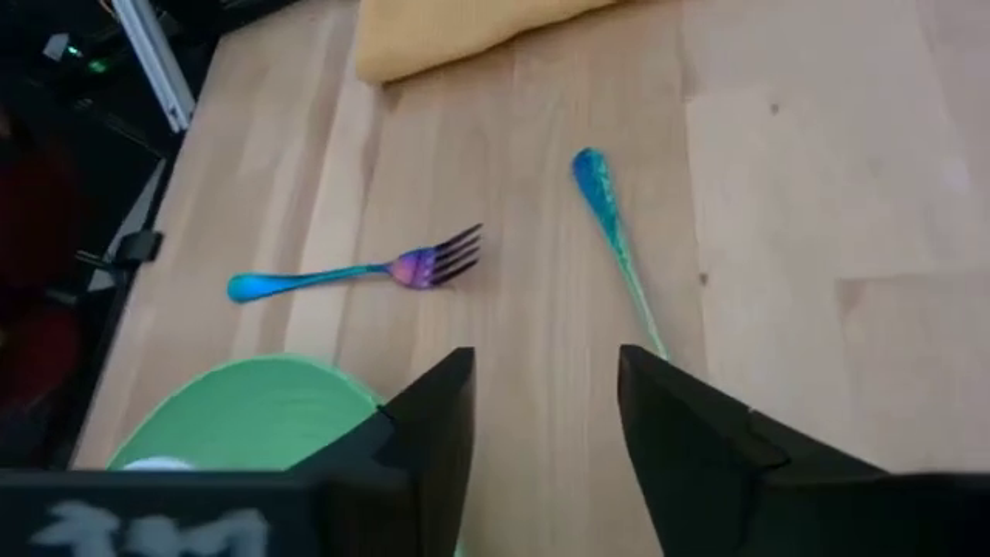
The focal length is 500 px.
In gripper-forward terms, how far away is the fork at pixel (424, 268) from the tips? 16 cm
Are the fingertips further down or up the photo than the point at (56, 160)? Down
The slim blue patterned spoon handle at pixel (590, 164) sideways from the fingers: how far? Right by 3 cm
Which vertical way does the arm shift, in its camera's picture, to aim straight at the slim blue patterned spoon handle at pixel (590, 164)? Up
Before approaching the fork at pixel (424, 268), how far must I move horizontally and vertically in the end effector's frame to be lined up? Left by 5 cm / down by 3 cm
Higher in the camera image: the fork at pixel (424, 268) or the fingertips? The fork at pixel (424, 268)
